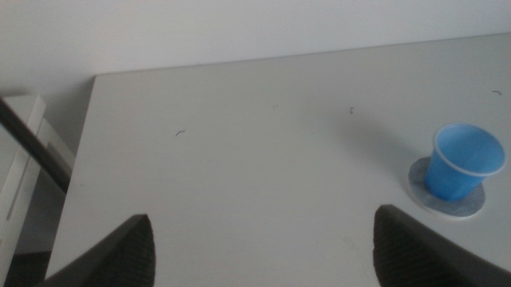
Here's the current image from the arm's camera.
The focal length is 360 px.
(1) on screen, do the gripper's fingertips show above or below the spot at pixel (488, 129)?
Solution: In the picture, the gripper's fingertips are below the spot at pixel (488, 129).
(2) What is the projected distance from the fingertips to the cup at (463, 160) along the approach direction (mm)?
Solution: About 265 millimeters.
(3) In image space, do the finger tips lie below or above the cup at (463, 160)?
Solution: The finger tips appear below the cup at (463, 160) in the picture.
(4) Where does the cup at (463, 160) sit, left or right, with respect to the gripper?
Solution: Right, no doubt.
